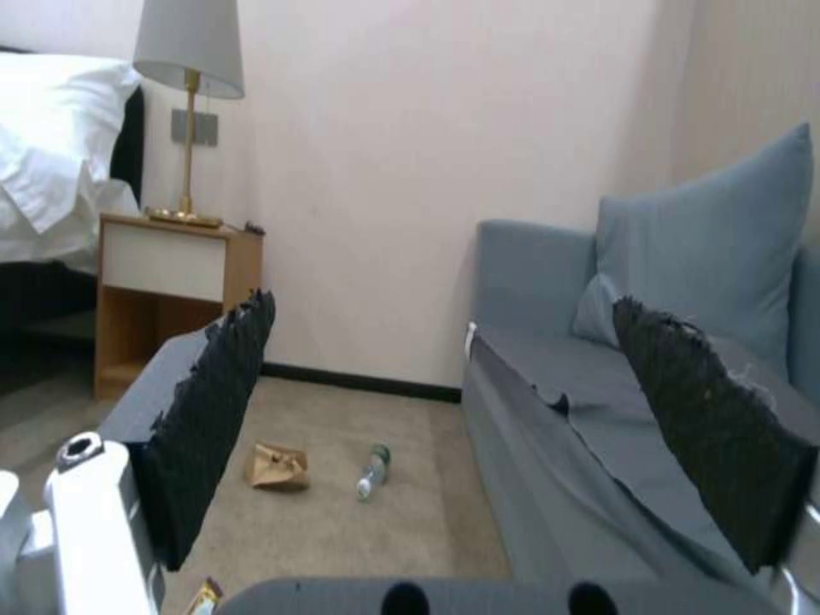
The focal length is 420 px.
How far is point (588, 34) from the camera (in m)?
1.61
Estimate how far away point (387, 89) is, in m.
1.61
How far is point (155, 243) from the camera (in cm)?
123.0
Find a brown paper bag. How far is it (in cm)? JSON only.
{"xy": [278, 465], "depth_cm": 100.2}
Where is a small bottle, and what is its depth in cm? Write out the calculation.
Pixel: (373, 471)
Opposite edges: (363, 500), (387, 447)
Apparent size = √((387 − 363)² + (500 − 447)²) = 58 px
Real size ≈ 14.3 cm
Depth = focal length × real size / apparent size = 420 × 14.3 / 58 = 103.6 cm
